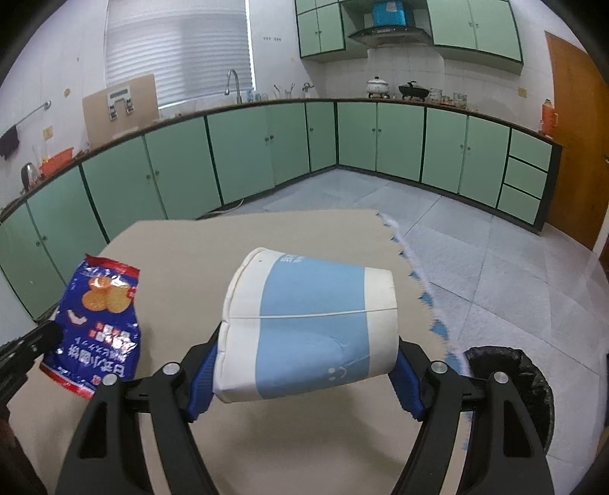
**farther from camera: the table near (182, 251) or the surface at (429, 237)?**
the surface at (429, 237)

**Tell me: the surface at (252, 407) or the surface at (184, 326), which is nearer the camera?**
the surface at (252, 407)

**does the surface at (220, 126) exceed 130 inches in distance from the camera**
no

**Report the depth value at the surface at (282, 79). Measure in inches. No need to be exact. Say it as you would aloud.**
seventy-nine inches

